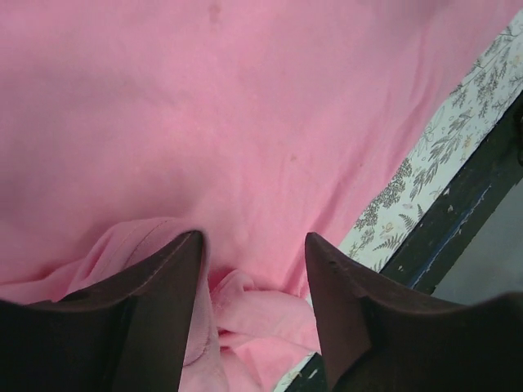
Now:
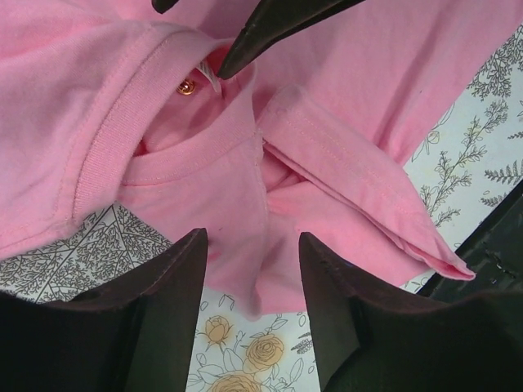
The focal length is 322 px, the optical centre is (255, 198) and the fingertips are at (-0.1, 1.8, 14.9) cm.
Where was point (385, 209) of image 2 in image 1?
[294, 334]
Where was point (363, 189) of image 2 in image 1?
[281, 328]
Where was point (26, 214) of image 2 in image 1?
out of view
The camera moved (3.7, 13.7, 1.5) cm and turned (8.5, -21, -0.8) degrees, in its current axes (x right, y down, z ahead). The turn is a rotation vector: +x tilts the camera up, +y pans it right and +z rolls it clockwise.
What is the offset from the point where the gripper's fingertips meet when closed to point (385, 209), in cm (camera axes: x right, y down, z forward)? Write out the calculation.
Match in image 1: (294, 334)
Lens distortion: small
Corrected for the turn = (294, 334) rotated by (-8.5, 21, 0.8) degrees = (433, 419)
Shift in y = 419 − 209 = 210 px
Pixels from centre = 419 − 198 = 221 px
Depth = (focal length × move down − pixels from centre × move ahead) ÷ shift = (322 × 13.7 − 221 × 1.5) ÷ 210 = (4411.4 − 331.5) ÷ 210 = 4079.9 ÷ 210 = 19.4 cm
Right of the camera = (x − centre x) × depth ÷ focal length = (385 − 255) × 19.4 ÷ 322 = 7.8 cm
Down from the camera = (y − centre y) × depth ÷ focal length = (209 − 198) × 19.4 ÷ 322 = 0.7 cm
Offset = (right, down, depth) − fingertips = (7.8, 0.7, 19.4) − (-0.1, 1.8, 14.9) = (7.9, -1.1, 4.5) cm
Would closing now pinch that exact spot? no
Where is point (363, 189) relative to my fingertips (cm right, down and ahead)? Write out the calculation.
Match in image 1: (281, 328)
Lens distortion: small
Corrected for the turn = (281, 328) rotated by (-8.5, 21, 0.8) degrees = (415, 408)
Shift in y = 408 − 189 = 219 px
Pixels from centre = 408 − 198 = 210 px
Depth = (focal length × move down − pixels from centre × move ahead) ÷ shift = (322 × 13.7 − 210 × 1.5) ÷ 219 = (4411.4 − 315) ÷ 219 = 4096.4 ÷ 219 = 18.7 cm
Right of the camera = (x − centre x) × depth ÷ focal length = (363 − 255) × 18.7 ÷ 322 = 6.3 cm
Down from the camera = (y − centre y) × depth ÷ focal length = (189 − 198) × 18.7 ÷ 322 = -0.5 cm
Offset = (right, down, depth) − fingertips = (6.3, -0.5, 18.7) − (-0.1, 1.8, 14.9) = (6.4, -2.3, 3.8) cm
Would closing now pinch that exact spot? no
